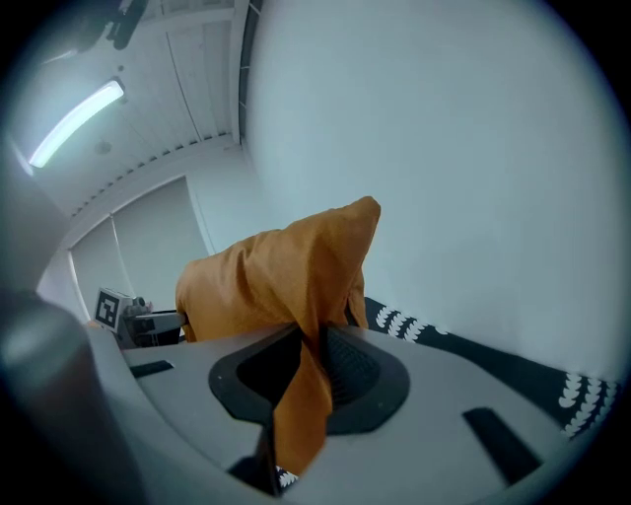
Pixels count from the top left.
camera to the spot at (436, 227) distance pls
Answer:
About 0.302 metres
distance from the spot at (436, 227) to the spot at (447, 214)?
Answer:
About 0.043 metres
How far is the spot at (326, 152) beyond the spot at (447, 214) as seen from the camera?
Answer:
About 0.294 metres
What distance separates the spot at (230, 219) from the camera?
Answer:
About 2.019 metres
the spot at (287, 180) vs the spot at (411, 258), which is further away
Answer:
The spot at (287, 180)
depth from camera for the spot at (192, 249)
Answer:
About 1.911 metres
